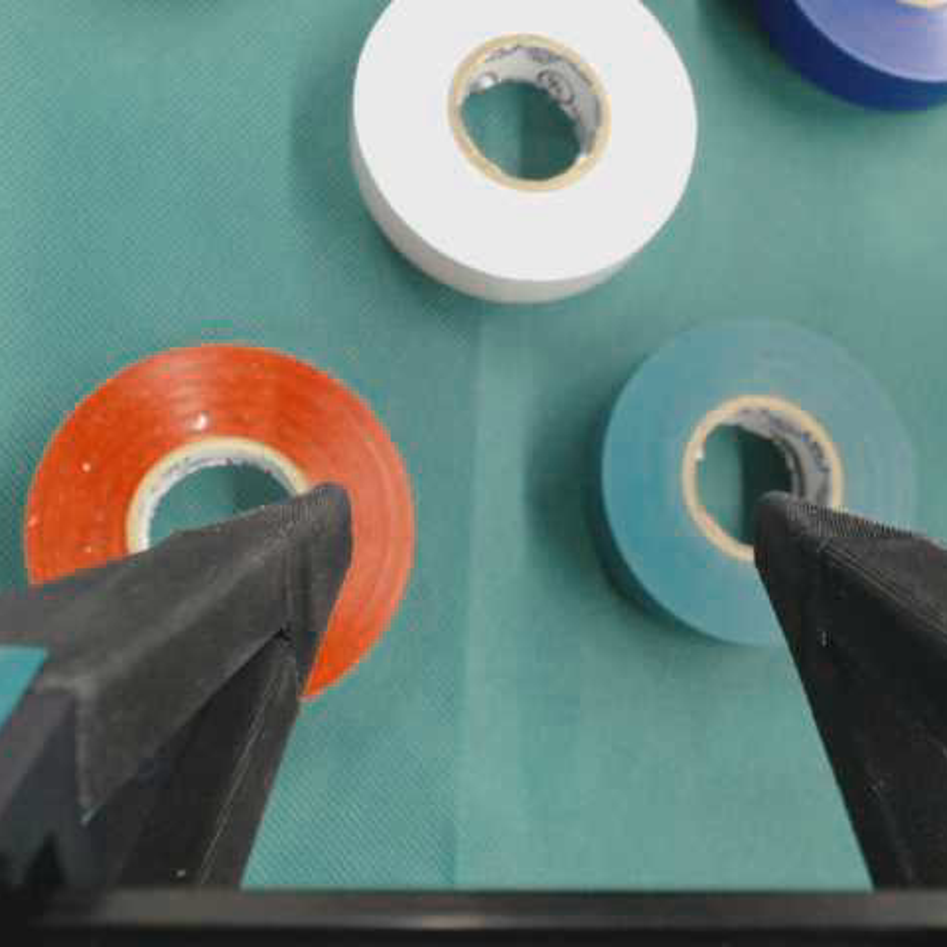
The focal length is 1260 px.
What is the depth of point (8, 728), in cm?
9.0
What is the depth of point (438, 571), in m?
0.274
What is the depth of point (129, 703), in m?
0.100
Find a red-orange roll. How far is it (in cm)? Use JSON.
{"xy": [182, 413], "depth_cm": 25.0}
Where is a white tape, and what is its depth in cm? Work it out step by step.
Location: (494, 235)
Edge pixels: (352, 150), (695, 150)
Span in pixels = 695 - 352 = 343 px
True span: about 7.6 cm
Depth = focal length * true span / span in pixels = 1260 * 7.6 / 343 = 27.9 cm
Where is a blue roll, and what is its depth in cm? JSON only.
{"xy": [774, 379], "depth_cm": 27.7}
